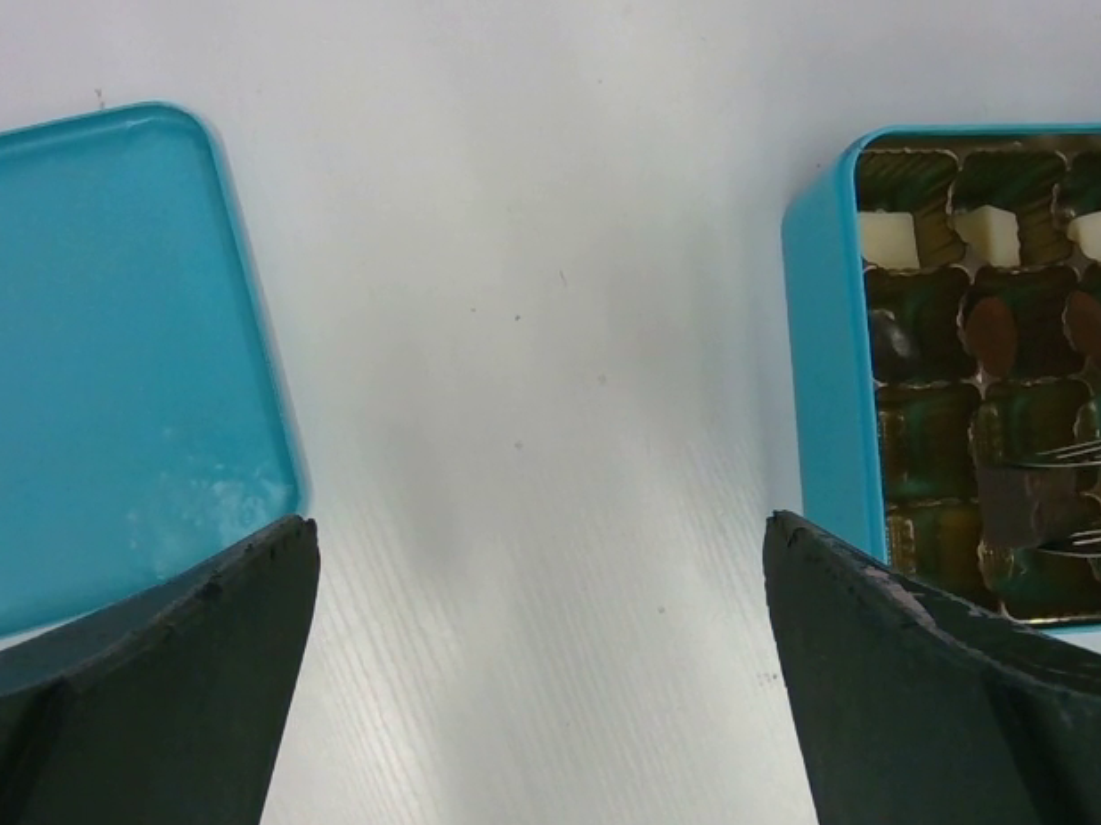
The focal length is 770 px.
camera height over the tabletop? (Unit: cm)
31.0 cm
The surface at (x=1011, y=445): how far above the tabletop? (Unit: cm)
2.2 cm
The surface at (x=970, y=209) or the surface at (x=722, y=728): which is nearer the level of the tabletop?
the surface at (x=722, y=728)
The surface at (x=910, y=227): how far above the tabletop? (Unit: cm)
2.4 cm
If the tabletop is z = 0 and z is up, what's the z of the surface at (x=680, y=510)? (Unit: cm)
0.0 cm
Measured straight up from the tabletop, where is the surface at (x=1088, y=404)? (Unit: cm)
2.7 cm
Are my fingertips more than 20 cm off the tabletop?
no
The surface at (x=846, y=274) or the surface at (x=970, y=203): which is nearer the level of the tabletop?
the surface at (x=970, y=203)
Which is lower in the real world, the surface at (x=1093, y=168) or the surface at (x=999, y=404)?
the surface at (x=999, y=404)
